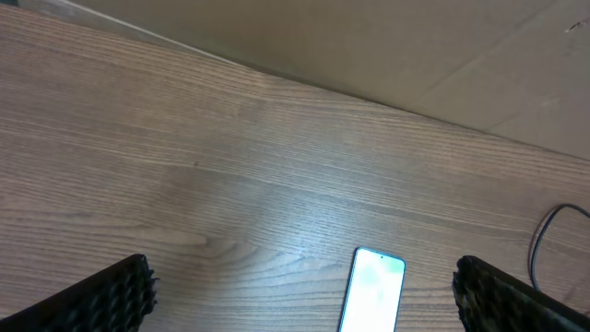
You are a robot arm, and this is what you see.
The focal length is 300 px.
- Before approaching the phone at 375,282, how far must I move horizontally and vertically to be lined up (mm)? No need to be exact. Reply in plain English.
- That's 110 millimeters to the right and 252 millimeters down.
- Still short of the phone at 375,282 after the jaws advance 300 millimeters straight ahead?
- No
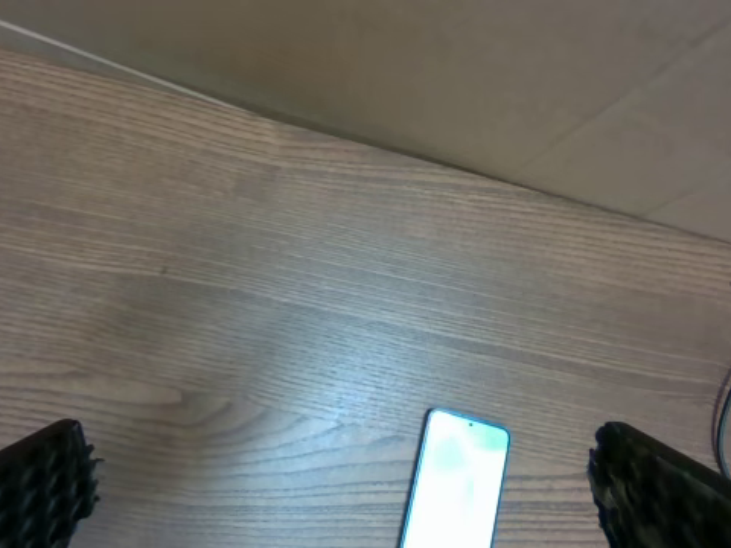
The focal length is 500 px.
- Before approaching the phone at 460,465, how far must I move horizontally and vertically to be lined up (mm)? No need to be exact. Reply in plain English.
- That's 111 millimeters to the right and 251 millimeters down.
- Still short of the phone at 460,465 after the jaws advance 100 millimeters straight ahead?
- Yes
